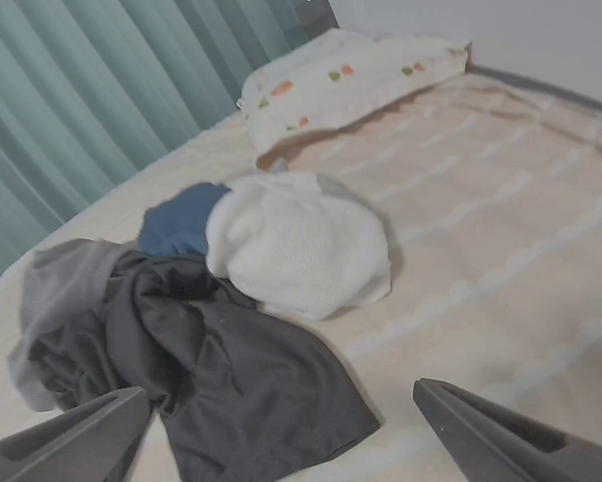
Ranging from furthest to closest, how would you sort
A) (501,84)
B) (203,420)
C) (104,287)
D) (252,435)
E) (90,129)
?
(90,129) → (501,84) → (104,287) → (203,420) → (252,435)

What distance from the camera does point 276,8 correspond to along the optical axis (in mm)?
1118

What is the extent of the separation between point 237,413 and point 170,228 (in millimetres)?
204

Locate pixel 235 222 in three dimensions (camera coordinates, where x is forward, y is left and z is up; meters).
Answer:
(0.215, 0.049, 0.014)

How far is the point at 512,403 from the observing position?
0.458 ft

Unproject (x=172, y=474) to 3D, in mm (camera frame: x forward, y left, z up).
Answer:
(179, 97, -185)

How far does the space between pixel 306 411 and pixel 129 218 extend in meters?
0.673

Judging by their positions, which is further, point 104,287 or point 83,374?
point 104,287

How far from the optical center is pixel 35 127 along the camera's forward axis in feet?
3.480

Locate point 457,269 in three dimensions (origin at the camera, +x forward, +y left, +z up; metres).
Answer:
(0.225, -0.128, -0.022)

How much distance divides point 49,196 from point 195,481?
1795mm

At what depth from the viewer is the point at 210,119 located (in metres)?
1.303

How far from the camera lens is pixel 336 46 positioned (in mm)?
707

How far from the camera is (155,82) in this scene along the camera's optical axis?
113.5 cm

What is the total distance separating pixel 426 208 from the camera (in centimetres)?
28.6

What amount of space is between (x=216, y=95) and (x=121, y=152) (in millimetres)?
565

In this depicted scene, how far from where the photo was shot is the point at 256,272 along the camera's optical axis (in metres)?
0.226

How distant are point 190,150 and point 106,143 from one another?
2.349ft

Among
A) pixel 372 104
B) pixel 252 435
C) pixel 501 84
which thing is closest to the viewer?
pixel 252 435

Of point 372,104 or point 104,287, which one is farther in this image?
point 372,104

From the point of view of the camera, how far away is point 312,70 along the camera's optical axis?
0.497 metres

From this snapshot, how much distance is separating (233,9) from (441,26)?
1052 mm

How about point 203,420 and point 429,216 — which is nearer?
point 203,420
